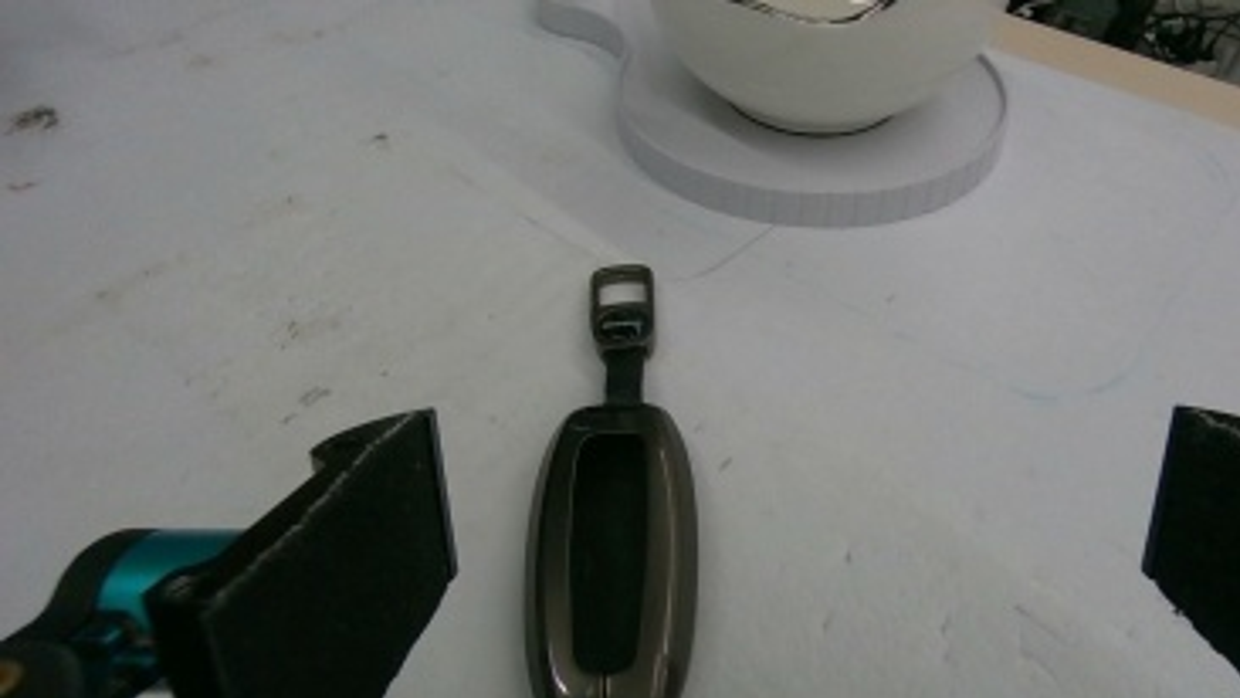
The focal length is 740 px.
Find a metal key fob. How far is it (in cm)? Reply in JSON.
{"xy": [614, 516], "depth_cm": 18.0}
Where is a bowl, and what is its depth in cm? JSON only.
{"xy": [821, 62], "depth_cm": 24.0}
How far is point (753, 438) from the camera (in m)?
0.210
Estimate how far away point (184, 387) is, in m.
0.223
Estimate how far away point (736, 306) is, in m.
0.244
